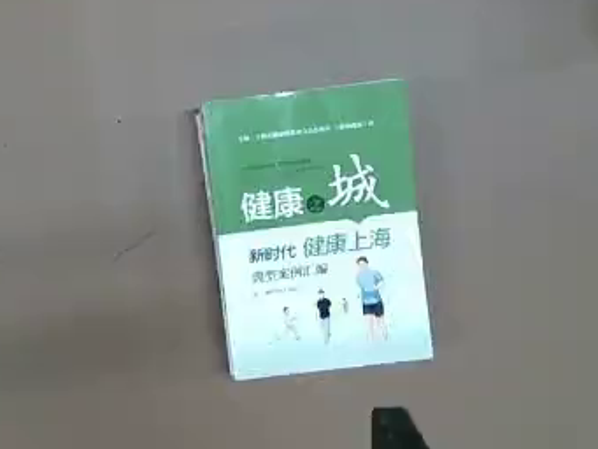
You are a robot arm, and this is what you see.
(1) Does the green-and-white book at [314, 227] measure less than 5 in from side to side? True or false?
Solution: False.
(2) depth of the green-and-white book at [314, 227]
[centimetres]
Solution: 57.9 cm.
